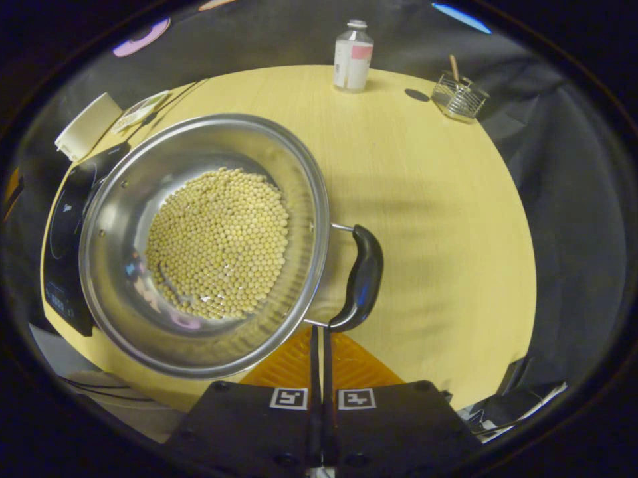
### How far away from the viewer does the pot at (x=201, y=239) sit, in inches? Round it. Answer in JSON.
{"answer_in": 8}

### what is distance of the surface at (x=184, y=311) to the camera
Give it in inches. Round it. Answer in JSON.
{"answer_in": 7}

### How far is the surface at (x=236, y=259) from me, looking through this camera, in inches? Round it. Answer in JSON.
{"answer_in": 8}

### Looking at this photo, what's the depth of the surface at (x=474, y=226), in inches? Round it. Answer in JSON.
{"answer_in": 9}

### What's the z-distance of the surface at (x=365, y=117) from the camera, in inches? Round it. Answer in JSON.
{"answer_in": 11}

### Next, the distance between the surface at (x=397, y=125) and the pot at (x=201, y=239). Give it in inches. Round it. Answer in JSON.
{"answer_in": 13}

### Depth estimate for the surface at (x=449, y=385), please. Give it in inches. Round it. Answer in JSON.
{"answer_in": 6}

